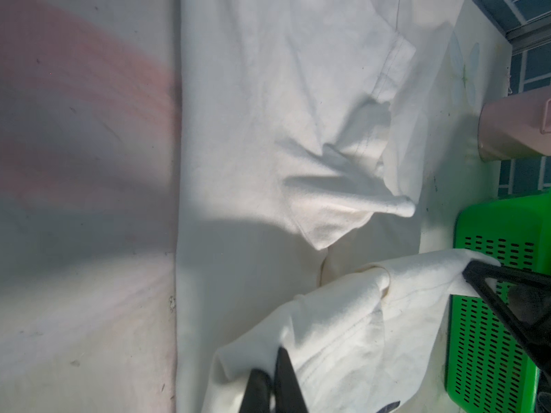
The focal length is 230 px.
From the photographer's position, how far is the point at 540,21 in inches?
17.79

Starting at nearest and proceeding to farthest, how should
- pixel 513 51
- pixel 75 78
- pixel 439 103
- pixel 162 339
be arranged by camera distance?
pixel 75 78 → pixel 162 339 → pixel 439 103 → pixel 513 51

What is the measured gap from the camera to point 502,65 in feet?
1.464

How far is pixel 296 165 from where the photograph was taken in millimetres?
147

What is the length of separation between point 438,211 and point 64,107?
395mm

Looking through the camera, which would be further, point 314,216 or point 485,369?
point 485,369

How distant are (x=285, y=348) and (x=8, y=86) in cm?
14.6

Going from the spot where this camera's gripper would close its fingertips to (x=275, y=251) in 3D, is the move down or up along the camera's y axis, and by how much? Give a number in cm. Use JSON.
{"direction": "up", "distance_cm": 2.9}

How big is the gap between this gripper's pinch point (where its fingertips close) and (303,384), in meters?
0.063

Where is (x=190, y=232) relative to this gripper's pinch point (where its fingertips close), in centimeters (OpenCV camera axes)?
(-4.4, -4.4, 3.8)

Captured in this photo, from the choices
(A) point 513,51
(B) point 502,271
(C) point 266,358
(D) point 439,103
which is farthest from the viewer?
(A) point 513,51

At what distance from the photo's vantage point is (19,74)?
0.093m

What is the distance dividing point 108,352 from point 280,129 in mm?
147

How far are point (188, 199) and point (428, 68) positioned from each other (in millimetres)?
267

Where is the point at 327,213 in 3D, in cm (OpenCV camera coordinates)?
(3.4, 0.5, 15.2)

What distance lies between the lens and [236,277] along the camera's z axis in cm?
14.4

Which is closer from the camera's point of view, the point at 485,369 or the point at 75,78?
the point at 75,78

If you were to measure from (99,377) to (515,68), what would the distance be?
0.769 m

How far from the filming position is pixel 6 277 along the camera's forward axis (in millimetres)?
90

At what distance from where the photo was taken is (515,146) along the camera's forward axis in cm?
36.2

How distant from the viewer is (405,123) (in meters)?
0.231

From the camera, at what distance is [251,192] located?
0.141 meters

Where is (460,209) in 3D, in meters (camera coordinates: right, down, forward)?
(0.296, 0.006, 0.377)

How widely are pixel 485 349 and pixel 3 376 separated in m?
0.481

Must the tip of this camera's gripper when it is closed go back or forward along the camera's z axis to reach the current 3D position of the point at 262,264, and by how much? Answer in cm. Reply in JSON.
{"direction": "forward", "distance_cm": 6.1}

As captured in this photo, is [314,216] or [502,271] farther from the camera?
[502,271]

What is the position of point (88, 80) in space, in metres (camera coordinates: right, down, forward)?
(-0.082, -0.051, 0.103)
